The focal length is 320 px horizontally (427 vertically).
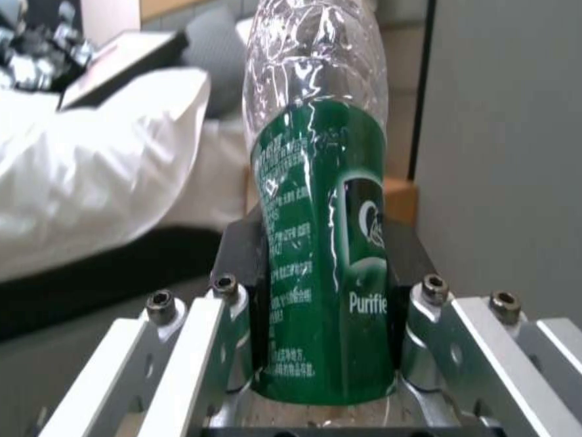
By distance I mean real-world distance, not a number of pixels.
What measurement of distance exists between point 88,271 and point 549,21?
40.83 inches

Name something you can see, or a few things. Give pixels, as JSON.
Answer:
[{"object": "bottle", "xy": [322, 237]}]

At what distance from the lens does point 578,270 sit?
63.2 centimetres

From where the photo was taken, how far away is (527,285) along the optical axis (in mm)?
700

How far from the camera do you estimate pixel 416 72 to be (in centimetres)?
82.0

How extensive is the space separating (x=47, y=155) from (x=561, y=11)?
98.8cm

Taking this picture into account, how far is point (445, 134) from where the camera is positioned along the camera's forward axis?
2.590 feet

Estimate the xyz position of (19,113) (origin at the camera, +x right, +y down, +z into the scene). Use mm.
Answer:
(-516, -149, 589)

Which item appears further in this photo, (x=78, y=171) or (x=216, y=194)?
(x=216, y=194)

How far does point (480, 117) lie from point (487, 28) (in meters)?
0.141

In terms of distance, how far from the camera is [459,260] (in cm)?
80.7

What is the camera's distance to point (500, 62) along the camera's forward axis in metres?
0.678

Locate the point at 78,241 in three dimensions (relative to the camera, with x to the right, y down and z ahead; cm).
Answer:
(-44.2, 3.6, 65.1)

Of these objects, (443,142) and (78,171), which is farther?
(443,142)

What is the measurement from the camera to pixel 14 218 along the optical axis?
1.852 ft

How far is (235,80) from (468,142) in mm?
613

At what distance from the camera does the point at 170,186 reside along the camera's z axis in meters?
0.722
